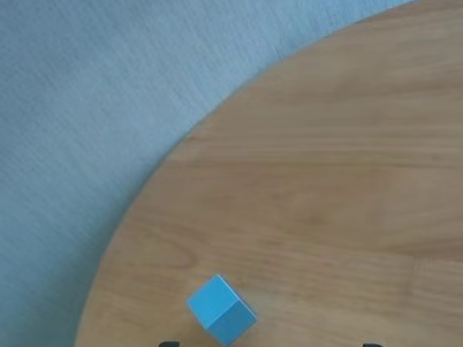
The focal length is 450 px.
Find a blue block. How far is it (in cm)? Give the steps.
Location: (218, 307)
Edge pixels: (201, 288), (241, 333)
Size in the image = sqrt((241 - 201)^2 + (333 - 288)^2) = 60 px
Actual size ≈ 4.1 cm
Depth = focal length * actual size / size in the image = 450 * 4.1 / 60 = 30.7 cm
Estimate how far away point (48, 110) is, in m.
0.399
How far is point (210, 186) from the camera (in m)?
0.418
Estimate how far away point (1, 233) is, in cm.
43.1
